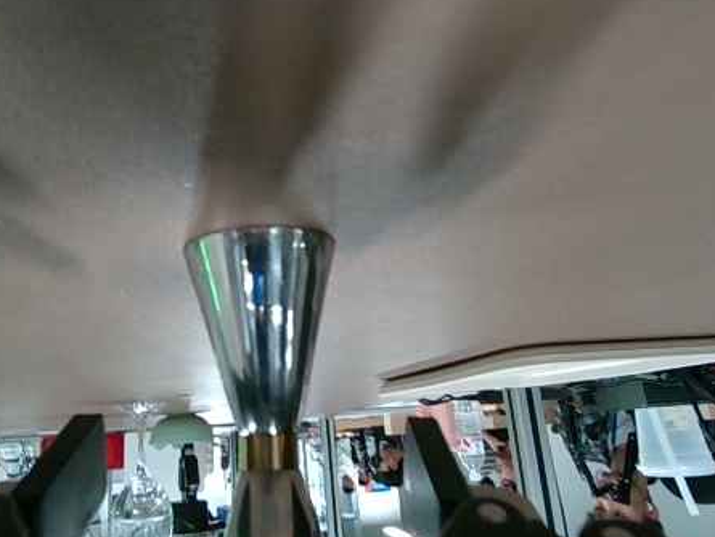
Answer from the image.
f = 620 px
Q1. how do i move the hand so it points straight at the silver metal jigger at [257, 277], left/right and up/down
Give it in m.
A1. right: 0.002 and up: 0.051

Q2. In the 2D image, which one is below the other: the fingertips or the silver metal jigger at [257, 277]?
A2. the fingertips

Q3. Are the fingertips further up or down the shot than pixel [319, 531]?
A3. up

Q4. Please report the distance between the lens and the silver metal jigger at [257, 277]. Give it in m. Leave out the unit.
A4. 0.152

